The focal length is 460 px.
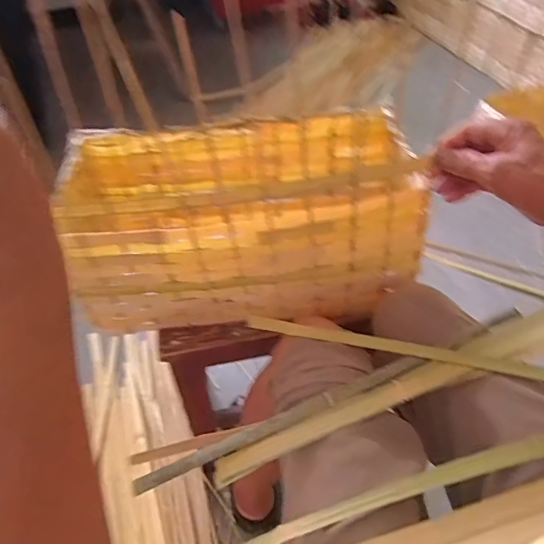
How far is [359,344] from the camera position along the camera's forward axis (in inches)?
18.56

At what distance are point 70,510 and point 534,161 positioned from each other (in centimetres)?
40.7

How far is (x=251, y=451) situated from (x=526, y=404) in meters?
0.253

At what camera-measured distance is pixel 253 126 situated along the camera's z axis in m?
0.597

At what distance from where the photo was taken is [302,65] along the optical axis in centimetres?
204.5

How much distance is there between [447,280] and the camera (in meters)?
1.165

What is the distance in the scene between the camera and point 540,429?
410mm

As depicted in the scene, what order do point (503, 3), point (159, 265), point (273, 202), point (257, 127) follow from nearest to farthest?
point (273, 202) < point (159, 265) < point (257, 127) < point (503, 3)

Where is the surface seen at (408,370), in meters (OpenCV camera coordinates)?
(0.133, 0.096, 0.448)

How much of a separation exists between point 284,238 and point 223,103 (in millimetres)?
1676

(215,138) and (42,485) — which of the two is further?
(215,138)

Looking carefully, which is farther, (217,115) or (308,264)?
(217,115)

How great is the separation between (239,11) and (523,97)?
152.8 centimetres

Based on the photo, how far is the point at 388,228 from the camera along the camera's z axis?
0.502 m

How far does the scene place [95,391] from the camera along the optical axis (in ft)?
3.303

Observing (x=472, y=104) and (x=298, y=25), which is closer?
(x=472, y=104)

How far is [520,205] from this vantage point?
405 mm

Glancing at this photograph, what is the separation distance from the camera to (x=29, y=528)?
18.1 cm

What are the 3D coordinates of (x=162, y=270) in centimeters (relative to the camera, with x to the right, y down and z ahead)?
(-12.1, -0.1, 51.2)

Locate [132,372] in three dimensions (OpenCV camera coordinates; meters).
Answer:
(-0.305, 0.218, 1.005)

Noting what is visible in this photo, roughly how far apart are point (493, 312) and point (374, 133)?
2.261 ft

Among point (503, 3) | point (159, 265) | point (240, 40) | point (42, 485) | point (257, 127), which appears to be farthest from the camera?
point (240, 40)

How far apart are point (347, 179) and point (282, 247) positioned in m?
0.100
